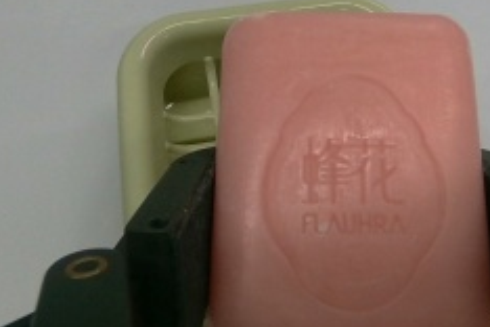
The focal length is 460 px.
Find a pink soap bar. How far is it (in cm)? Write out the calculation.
Position in the image: (352, 319)
Endpoints: (216, 209), (482, 209)
Apparent span = 482 − 216 = 266 px
Physical span ≈ 4.8 cm
Depth = focal length × physical span / apparent span = 460 × 4.8 / 266 = 8.3 cm
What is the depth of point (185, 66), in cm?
13.6
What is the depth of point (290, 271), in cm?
7.7
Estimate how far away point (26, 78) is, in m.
0.155
